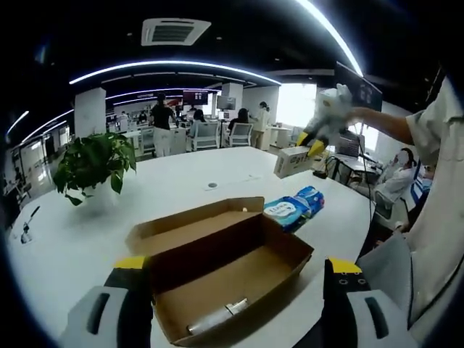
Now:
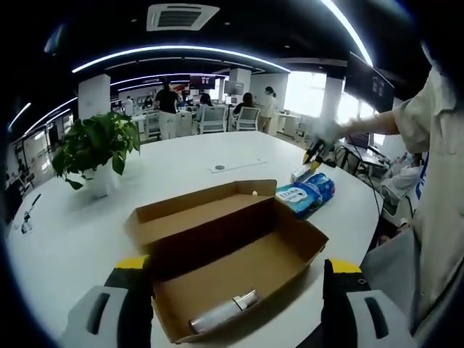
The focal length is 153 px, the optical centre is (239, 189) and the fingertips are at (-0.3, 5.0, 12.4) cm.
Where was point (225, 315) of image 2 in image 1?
[218, 320]
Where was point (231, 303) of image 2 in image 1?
[224, 310]
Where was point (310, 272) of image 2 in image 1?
[298, 281]
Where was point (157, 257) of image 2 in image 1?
[156, 270]
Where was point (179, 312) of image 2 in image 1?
[177, 319]
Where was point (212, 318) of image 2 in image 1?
[208, 323]
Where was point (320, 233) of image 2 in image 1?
[305, 245]
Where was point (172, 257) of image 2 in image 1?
[170, 269]
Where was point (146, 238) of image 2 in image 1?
[146, 252]
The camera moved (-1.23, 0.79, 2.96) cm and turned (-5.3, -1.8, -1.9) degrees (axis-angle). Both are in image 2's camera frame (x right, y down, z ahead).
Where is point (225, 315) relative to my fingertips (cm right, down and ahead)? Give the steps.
Same point in image 1: (218, 320)
Lens distortion: too large to triangulate
Estimated depth: about 16.8 cm
Right of the camera: about -2.1 cm
Down from the camera: about 18.5 cm
From the fingertips = (right, down, depth) - fingertips = (-2.1, 18.5, 16.8) - (-0.3, 5.0, 12.4) = (-1.8, 13.5, 4.4) cm
Between the fingers? no
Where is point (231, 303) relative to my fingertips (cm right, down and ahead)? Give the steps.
Same point in image 1: (224, 310)
Lens distortion: too large to triangulate
Estimated depth: about 18.7 cm
Right of the camera: about -1.2 cm
Down from the camera: about 17.5 cm
From the fingertips = (right, down, depth) - fingertips = (-1.2, 17.5, 18.7) - (-0.3, 5.0, 12.4) = (-0.9, 12.5, 6.3) cm
Between the fingers? no
